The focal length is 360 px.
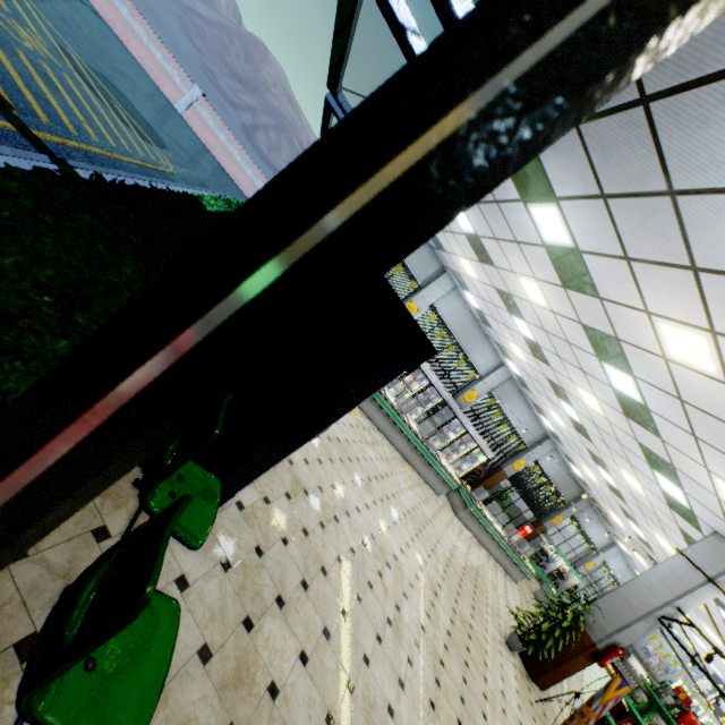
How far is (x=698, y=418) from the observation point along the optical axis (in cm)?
552

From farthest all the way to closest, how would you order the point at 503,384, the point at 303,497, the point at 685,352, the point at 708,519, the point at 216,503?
the point at 503,384 > the point at 708,519 > the point at 685,352 > the point at 303,497 > the point at 216,503

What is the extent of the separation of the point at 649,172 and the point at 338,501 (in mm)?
5269

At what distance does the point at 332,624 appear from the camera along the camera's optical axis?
11.4 feet

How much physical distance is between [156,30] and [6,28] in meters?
77.2

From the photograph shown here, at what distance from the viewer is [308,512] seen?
172 inches

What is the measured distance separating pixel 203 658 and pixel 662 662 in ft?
117

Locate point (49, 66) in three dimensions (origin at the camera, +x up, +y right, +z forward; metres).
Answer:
(5.54, -5.85, 6.77)

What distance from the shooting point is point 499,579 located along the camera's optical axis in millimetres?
11703

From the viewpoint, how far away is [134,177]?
21.4 feet

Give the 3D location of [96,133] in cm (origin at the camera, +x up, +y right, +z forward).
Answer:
(423, -490, 669)

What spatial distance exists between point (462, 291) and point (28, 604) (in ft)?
45.6

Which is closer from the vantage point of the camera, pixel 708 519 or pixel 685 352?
pixel 685 352

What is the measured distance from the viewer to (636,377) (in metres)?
6.39

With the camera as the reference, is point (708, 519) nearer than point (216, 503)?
No

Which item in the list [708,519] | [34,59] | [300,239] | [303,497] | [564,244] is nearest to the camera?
[300,239]

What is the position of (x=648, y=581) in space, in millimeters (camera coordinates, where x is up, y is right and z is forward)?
(-4689, 6118, 7754)

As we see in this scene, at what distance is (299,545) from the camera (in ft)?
12.5

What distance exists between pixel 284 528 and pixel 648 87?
518 cm

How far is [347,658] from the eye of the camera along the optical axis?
11.0 feet

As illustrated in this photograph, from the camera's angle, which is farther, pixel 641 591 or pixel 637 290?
pixel 641 591

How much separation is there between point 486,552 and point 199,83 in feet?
303

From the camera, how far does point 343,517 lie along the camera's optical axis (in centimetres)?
510
